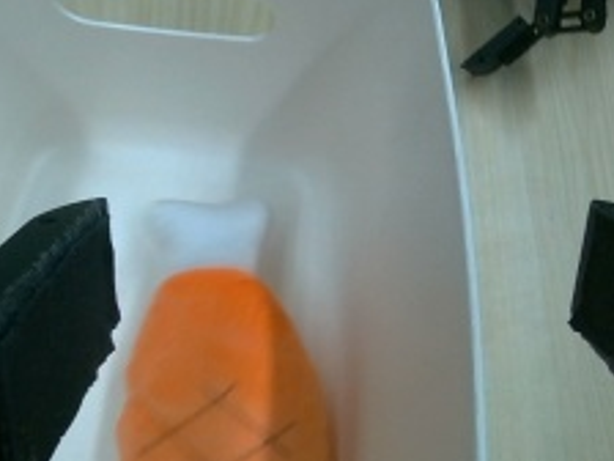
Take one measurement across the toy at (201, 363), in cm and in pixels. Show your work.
Actual size ≈ 7.0 cm
Edge pixels: (127, 363), (311, 363)
Size in pixels = 311 - 127 = 184 px
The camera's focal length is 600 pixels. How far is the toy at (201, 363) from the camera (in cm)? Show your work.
Depth = focal length · actual size / size in pixels = 600 · 7.0 / 184 = 22.8 cm
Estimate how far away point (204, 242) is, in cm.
24.6
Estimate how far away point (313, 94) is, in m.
0.257
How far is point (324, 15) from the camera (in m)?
0.217
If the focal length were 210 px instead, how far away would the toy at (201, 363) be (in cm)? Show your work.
Depth = focal length · actual size / size in pixels = 210 · 7.0 / 184 = 8.0 cm
